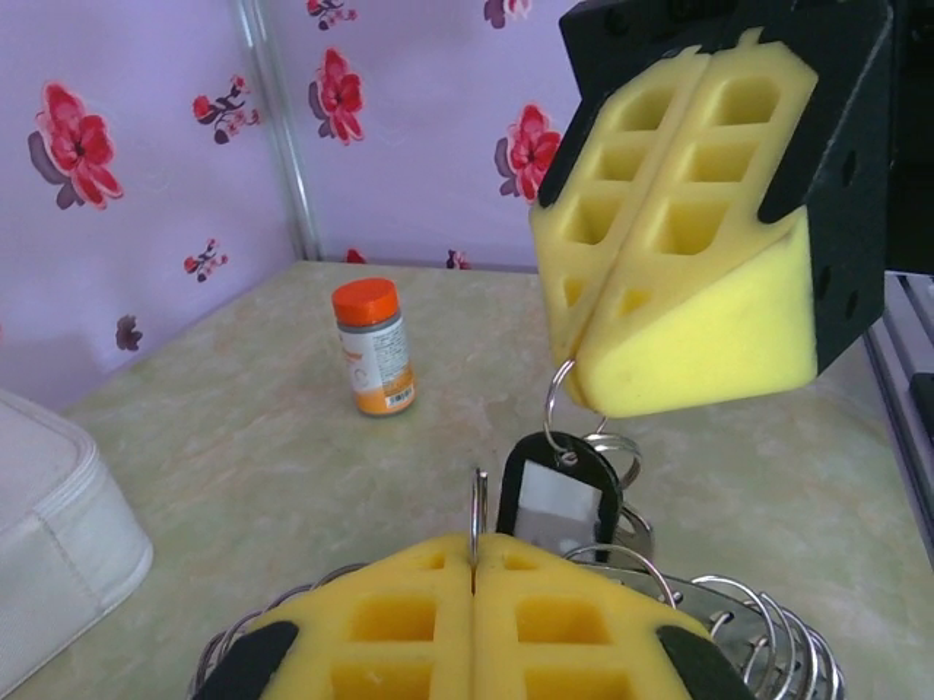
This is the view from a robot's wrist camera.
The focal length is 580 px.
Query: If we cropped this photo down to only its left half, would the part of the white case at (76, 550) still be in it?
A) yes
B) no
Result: A
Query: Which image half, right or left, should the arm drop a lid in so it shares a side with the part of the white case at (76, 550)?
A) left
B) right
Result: A
